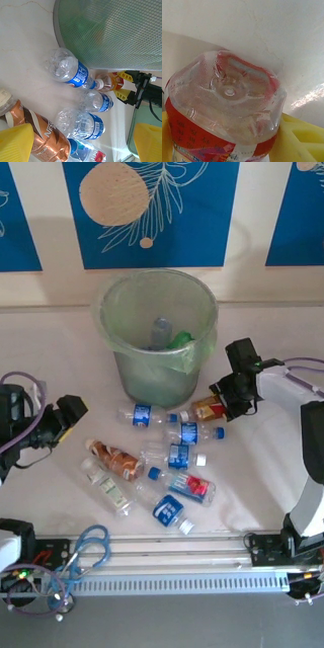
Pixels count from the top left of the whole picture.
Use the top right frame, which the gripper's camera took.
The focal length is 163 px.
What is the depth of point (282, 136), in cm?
7.2
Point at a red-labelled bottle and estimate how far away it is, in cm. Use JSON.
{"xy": [224, 104], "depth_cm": 6.9}
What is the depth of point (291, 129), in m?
0.07
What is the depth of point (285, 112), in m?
0.12
